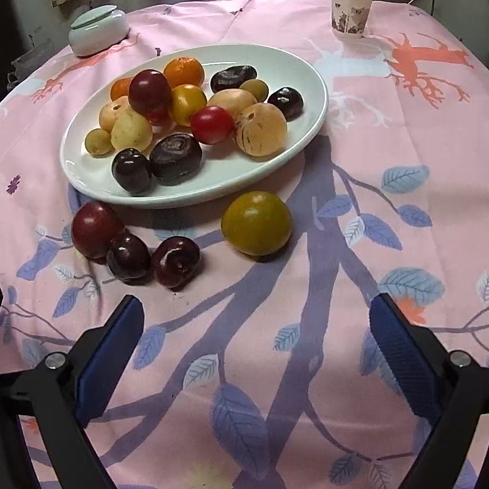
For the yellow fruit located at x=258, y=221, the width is 3.9 cm.
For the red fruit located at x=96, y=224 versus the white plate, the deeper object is the white plate.
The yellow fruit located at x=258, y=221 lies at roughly 17.0 cm from the camera.
